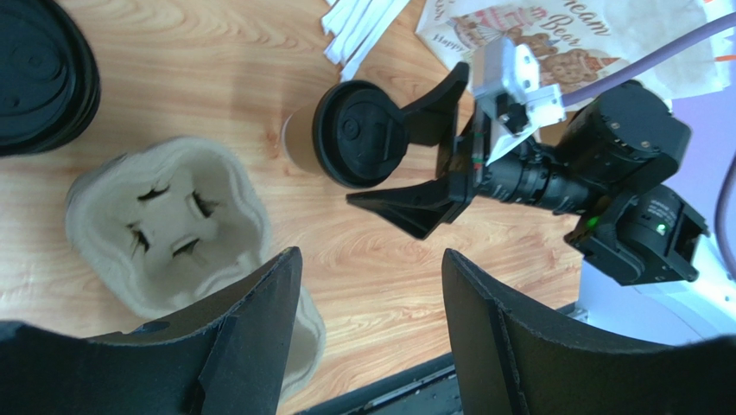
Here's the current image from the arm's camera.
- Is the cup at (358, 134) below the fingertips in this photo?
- No.
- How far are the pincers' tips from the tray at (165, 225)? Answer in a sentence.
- I'd put it at 0.185 meters.
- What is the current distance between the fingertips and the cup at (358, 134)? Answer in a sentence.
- It's 0.164 meters.
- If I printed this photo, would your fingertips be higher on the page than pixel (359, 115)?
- No.
